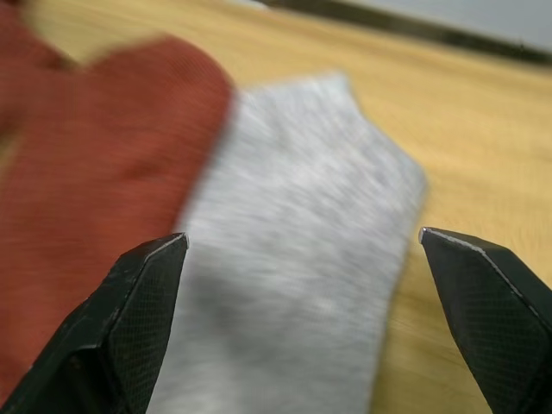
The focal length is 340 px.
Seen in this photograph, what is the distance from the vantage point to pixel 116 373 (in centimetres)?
6.0

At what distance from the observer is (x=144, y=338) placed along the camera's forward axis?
71mm

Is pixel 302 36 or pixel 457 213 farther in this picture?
pixel 302 36

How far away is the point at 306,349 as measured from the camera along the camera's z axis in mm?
101

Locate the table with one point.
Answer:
(448, 111)

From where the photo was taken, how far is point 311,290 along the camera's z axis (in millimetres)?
106

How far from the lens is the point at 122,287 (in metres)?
0.067

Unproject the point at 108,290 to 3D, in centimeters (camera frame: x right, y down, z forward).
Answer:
(-3.3, 1.7, 6.7)

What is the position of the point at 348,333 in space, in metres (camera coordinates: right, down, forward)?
(0.022, 0.039, 0.103)

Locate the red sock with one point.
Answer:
[96,172]

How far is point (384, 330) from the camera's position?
10.7 centimetres

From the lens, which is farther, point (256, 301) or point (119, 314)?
point (256, 301)

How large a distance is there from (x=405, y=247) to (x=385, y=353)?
0.036 meters

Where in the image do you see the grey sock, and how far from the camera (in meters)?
(292, 259), 0.111 meters

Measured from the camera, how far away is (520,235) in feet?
0.432

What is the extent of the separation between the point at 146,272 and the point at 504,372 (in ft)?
0.256

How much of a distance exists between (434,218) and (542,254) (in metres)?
0.044

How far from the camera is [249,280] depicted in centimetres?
10.7

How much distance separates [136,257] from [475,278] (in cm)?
7.7

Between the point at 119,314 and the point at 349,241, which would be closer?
the point at 119,314
